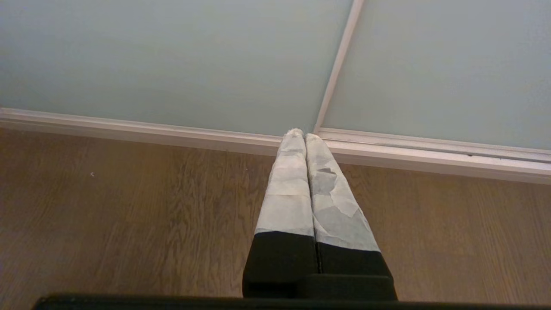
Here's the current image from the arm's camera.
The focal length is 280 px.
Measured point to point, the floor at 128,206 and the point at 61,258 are 18 centimetres apart.
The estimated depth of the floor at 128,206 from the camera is 72 centimetres.
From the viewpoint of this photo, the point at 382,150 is 76 centimetres away.
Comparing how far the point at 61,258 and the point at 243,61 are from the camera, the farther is the point at 61,258.
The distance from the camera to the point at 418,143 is 72 centimetres.
